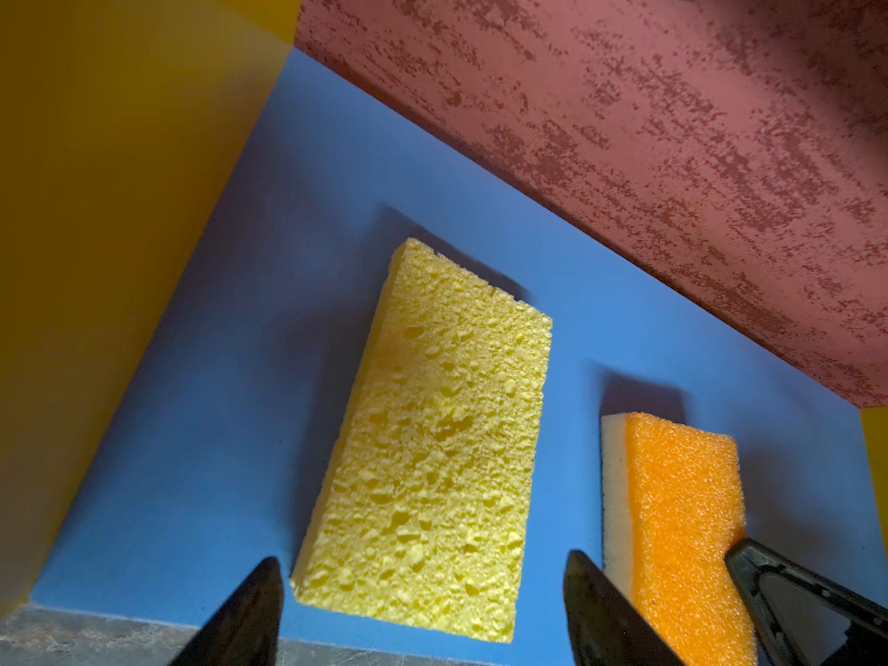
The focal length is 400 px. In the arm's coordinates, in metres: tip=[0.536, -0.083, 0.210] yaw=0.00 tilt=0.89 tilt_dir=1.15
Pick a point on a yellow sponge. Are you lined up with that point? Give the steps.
Yellow sponge: at (432, 438)
Spot straight below the gripper: (374, 553)
Gap right in the picture ≈ 0.020 m
Gap up in the picture ≈ 0.033 m
Picture right, in the arm's axes = (cos(yaw), sin(yaw)) = (cos(0.00), sin(0.00)) = (1.000, 0.000)
Picture up, in the arm's axes = (-sin(yaw), cos(yaw)) = (0.000, 1.000)
Move = gap right × picture right + gap up × picture up = 0.020 × (1.000, 0.000) + 0.033 × (0.000, 1.000) = (0.020, 0.033) m
Goal = tip + move = (0.536, -0.083) + (0.020, 0.033) = (0.556, -0.050) m
Distance to move = √(0.020² + 0.033²) = 0.039 m
Lined up (within 0.02 m)? 0.039 ≥ 0.02, so no
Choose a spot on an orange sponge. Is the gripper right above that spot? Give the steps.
Orange sponge: at (681, 522)
Spot straight below the gripper: (374, 553)
Gap right in the picture ≈ 0.143 m
Gap up in the picture ≈ 0.003 m
Picture right, in the arm's axes = (cos(yaw), sin(yaw)) = (cos(0.00), sin(0.00)) = (1.000, 0.000)
Picture up, in the arm's axes = (-sin(yaw), cos(yaw)) = (0.000, 1.000)
Move = gap right × picture right + gap up × picture up = 0.143 × (1.000, 0.000) + 0.003 × (0.000, 1.000) = (0.143, 0.003) m
Goal = tip + move = (0.536, -0.083) + (0.143, 0.003) = (0.679, -0.080) m
Distance to move = √(0.143² + 0.003²) = 0.143 m
Lined up (within 0.02 m)? 0.143 ≥ 0.02, so no
